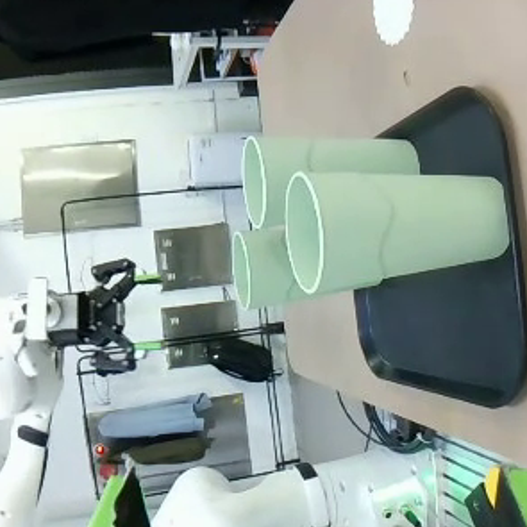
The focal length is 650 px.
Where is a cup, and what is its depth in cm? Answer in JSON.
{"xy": [361, 227], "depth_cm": 42.8}
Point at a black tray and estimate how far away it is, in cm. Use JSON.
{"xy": [443, 333], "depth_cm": 60.7}
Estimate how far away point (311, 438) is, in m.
4.185
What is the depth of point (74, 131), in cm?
415.1
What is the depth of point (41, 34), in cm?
213.2
